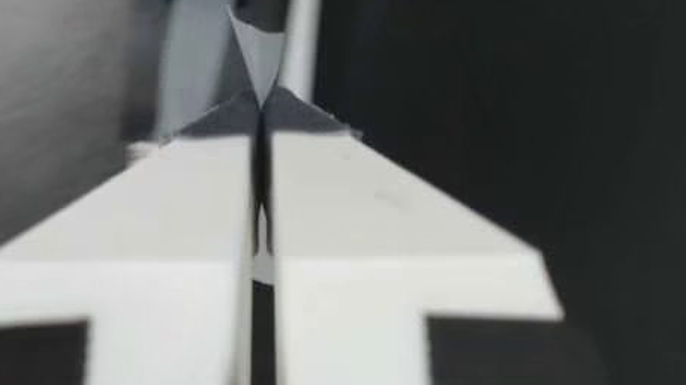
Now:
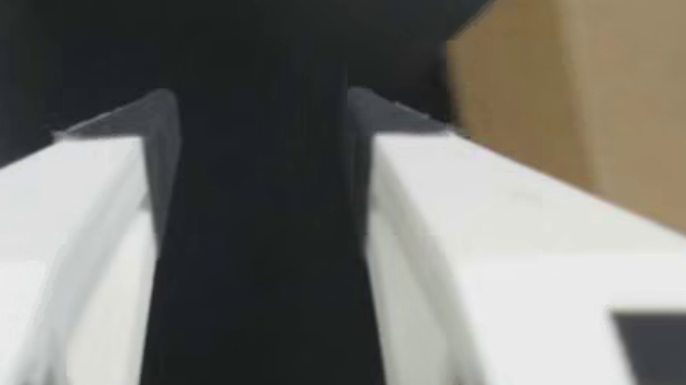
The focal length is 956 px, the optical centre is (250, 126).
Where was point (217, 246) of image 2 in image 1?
[598, 203]
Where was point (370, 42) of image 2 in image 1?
out of view
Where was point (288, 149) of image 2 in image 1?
out of view
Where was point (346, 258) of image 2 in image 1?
out of view
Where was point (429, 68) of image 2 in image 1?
out of view
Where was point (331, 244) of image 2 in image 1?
out of view
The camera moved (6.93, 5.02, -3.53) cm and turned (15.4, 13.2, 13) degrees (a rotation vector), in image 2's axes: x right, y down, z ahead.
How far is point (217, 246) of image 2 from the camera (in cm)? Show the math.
Same point in image 1: (598, 203)
Lens distortion: small
Corrected for the turn = (598, 203) rotated by (-15.4, -13.2, -13) degrees = (412, 403)
Disparity in x = 412 - 217 = 195 px
Pixels from centre = 412 - 250 = 162 px
Depth = (focal length · move right - pixels from centre · move ahead) / disparity = (956 · 6.93 - 162 · (-3.53)) / 195 = (6625.08 - (-571.86)) / 195 = 7196.94 / 195 = 36.9 cm
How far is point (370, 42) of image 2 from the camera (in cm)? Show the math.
Same point in image 1: out of view, so can't triangulate
Depth by eye ≈ 38.2 cm
